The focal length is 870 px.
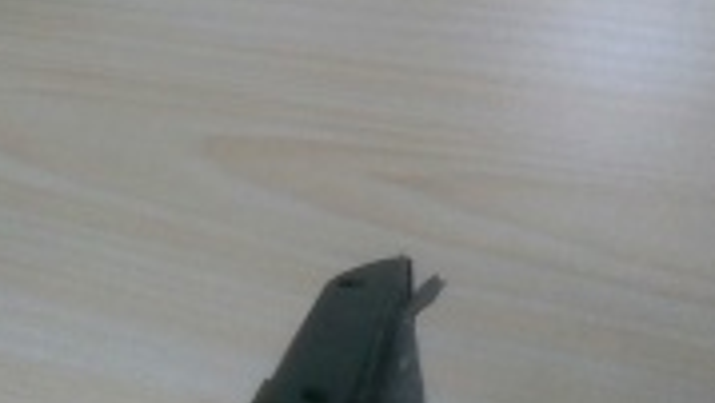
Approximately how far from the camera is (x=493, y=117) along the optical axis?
206mm

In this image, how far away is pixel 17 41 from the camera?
0.261 meters

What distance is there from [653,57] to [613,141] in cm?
3.2

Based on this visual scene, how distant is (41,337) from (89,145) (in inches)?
2.21

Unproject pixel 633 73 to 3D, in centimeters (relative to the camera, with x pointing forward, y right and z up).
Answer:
(20.9, 6.8, 3.2)

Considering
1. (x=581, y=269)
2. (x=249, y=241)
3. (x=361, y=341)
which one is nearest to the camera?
(x=361, y=341)

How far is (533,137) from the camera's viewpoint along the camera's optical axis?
20.0 centimetres

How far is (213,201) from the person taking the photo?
0.204 metres

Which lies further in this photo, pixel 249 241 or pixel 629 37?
pixel 629 37

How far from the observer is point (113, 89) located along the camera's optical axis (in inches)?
9.39

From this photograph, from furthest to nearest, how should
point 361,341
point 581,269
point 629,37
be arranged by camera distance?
point 629,37 > point 581,269 > point 361,341

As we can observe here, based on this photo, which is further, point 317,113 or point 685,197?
point 317,113

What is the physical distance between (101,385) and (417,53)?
0.111 m

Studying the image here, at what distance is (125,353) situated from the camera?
0.179 meters

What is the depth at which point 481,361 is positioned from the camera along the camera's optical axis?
0.528ft

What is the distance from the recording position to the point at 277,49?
0.239 meters

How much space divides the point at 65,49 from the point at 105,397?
0.383ft

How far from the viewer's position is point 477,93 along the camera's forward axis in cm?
21.3

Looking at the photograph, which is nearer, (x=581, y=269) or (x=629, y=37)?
(x=581, y=269)

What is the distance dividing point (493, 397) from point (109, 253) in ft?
0.300

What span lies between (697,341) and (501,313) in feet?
0.124

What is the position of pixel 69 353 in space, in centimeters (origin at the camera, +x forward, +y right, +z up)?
(18.1, -5.6, -3.0)

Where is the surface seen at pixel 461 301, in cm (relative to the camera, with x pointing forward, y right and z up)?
(17.1, 2.1, -2.0)
